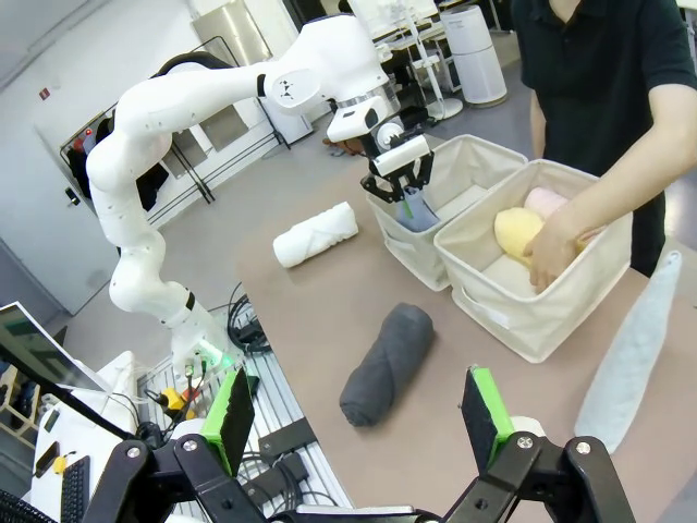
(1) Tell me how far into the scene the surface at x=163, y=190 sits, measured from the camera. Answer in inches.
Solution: approximately 155.3 in
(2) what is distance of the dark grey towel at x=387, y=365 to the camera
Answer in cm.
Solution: approximately 57.6 cm
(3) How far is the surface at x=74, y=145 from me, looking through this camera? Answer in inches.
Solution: approximately 122.7 in
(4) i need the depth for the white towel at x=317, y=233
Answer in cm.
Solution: approximately 93.1 cm
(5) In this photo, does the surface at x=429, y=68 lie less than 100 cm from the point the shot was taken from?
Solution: no
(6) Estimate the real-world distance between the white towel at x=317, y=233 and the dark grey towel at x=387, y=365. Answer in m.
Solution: approximately 0.442 m
